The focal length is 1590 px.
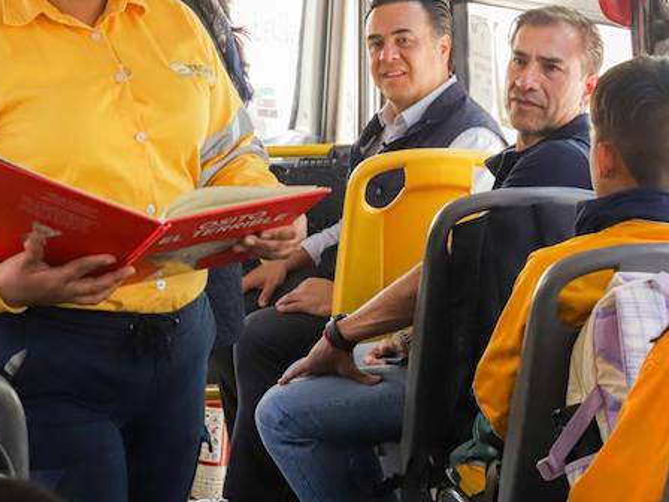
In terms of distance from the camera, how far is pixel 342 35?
668 centimetres

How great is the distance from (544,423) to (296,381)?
1187mm

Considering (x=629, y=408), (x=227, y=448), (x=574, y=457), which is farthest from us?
(x=227, y=448)

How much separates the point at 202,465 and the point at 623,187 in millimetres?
2221

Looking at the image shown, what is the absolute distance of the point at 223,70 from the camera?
2.54 m

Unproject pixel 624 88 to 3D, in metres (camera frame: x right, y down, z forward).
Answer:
(0.49, -0.28, 2.70)

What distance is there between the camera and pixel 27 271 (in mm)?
2130

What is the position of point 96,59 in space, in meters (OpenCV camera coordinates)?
(-0.35, -0.28, 2.32)

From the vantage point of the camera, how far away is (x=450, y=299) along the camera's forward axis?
3183 mm

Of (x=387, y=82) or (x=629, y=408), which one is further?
(x=387, y=82)

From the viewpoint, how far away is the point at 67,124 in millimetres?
2254

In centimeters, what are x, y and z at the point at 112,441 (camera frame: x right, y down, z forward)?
(-33, 28, 235)

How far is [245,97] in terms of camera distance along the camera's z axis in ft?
14.6

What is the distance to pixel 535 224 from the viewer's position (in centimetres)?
313

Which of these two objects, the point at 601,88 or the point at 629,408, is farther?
the point at 601,88

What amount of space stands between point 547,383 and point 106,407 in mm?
710

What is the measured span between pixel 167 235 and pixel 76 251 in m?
0.15

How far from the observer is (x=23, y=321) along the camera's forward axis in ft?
7.51

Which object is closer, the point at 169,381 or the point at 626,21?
the point at 169,381

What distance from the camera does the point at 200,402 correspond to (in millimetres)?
2513

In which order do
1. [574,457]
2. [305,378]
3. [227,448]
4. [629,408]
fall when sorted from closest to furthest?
[629,408], [574,457], [305,378], [227,448]

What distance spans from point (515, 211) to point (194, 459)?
3.11ft

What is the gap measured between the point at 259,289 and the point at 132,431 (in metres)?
2.24
